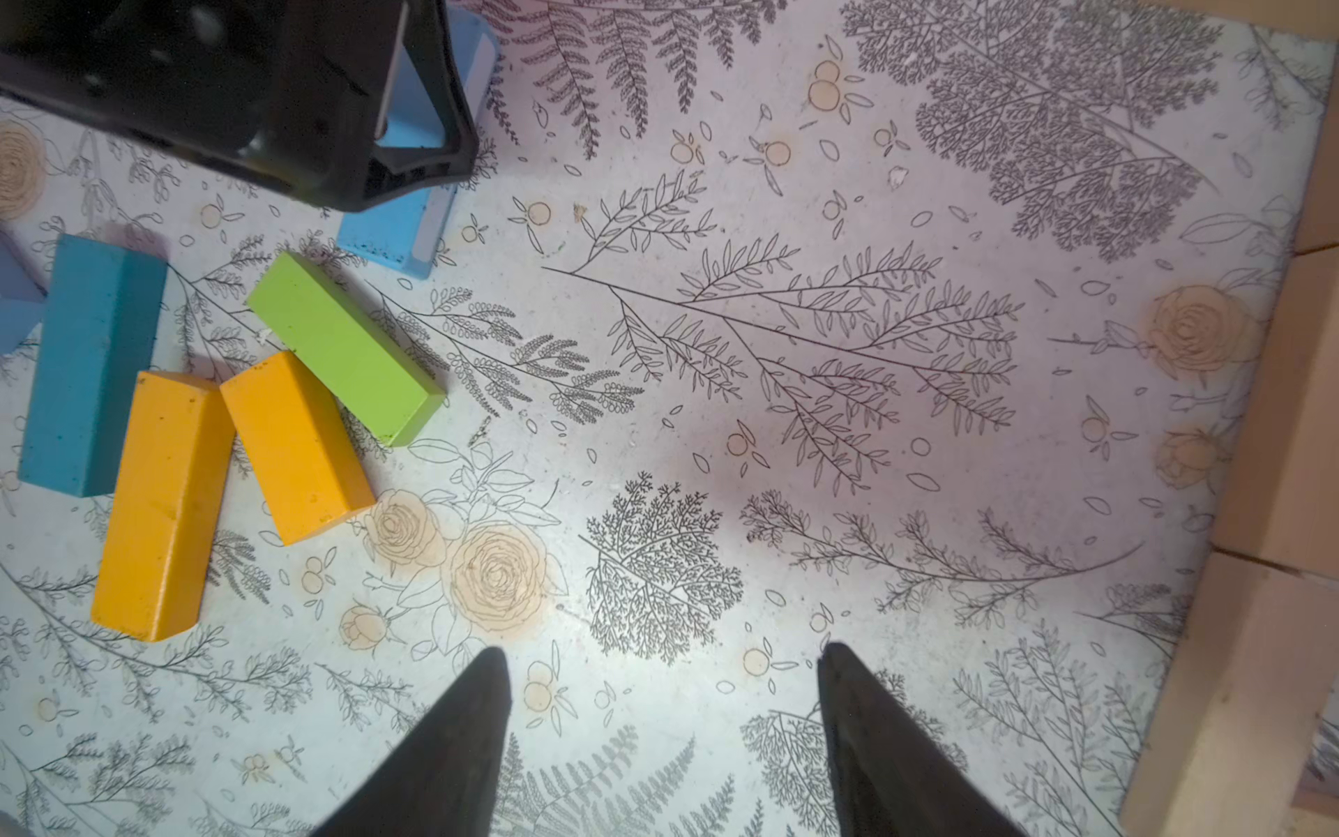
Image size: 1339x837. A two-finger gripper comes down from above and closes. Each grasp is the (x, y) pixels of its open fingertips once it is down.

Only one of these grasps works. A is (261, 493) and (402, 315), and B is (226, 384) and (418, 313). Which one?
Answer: A

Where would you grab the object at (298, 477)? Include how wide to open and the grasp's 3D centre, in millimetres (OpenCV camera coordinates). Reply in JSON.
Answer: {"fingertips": [[254, 356], [393, 510]], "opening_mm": 79, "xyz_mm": [-129, 8, 179]}

